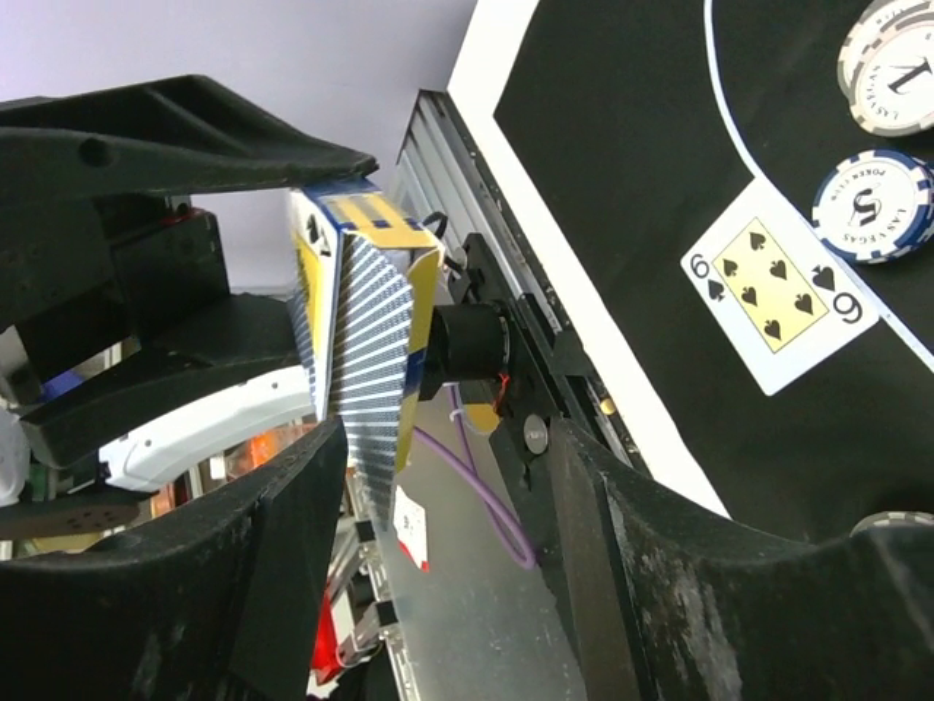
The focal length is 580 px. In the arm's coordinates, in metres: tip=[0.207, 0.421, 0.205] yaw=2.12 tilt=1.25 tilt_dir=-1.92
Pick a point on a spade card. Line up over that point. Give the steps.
Spade card: pixel (769, 284)
Going straight down, the gripper lands at: (447, 429)
Offset right in the picture ≈ -0.040 m, ignoring height (the point only appears right of the landing spot because of the viewpoint)
Offset up in the picture ≈ 0.047 m
Picture right, in the arm's axes = (cos(yaw), sin(yaw)) = (cos(2.12), sin(2.12)) = (-0.522, 0.853)
Picture up, in the arm's axes = (-sin(yaw), cos(yaw)) = (-0.853, -0.522)
Move = offset right × picture right + offset up × picture up = -0.040 × (-0.522, 0.853) + 0.047 × (-0.853, -0.522) = (-0.019, -0.059) m
Goal = tip + move = (0.207, 0.421) + (-0.019, -0.059) = (0.188, 0.362) m
Length of the move = √((-0.019)² + (-0.059)²) = 0.062 m
Lined up already (within 0.02 m)? 0.062 ≥ 0.02, so no
